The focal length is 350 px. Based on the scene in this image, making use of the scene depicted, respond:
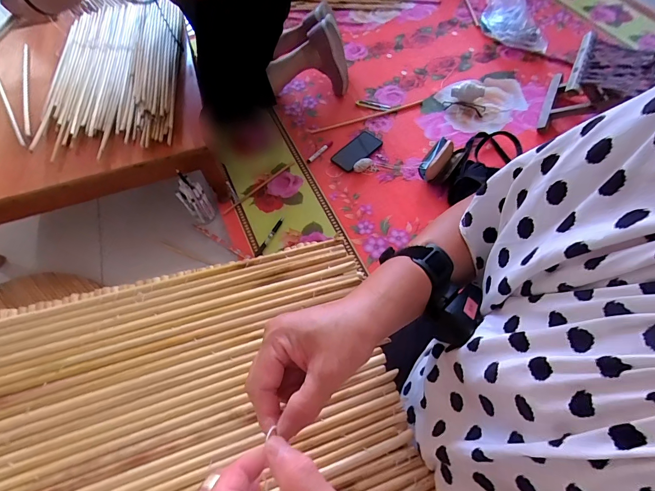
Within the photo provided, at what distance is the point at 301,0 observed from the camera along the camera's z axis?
1.207 metres

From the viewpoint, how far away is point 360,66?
3.835 ft

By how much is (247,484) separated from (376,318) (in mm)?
134

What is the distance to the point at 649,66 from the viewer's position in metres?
1.005

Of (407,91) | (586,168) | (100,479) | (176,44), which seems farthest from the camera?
(407,91)

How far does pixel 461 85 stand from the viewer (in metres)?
1.115

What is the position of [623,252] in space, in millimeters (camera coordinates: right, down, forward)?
(166, 4, 195)

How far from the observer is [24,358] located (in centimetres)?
32.0

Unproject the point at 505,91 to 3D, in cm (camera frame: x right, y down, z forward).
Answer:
(57.0, -49.4, 111.4)

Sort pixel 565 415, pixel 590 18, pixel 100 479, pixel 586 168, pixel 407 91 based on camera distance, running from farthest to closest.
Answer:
pixel 590 18, pixel 407 91, pixel 100 479, pixel 586 168, pixel 565 415

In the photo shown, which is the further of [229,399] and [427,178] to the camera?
[427,178]

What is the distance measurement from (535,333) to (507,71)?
1.227 metres

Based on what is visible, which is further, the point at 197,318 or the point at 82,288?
the point at 82,288

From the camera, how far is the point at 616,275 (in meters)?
0.199

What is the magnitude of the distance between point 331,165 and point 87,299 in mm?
760

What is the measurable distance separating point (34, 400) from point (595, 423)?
0.424 meters

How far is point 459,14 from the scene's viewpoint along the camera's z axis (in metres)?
1.362

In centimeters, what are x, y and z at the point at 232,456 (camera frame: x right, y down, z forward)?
(-8.4, 18.6, 30.6)

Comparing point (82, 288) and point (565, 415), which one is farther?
point (82, 288)

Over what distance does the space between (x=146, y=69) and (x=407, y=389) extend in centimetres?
92.5

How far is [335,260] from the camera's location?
1.344ft

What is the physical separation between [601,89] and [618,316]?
1.120 m

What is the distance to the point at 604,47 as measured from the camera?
3.375 ft
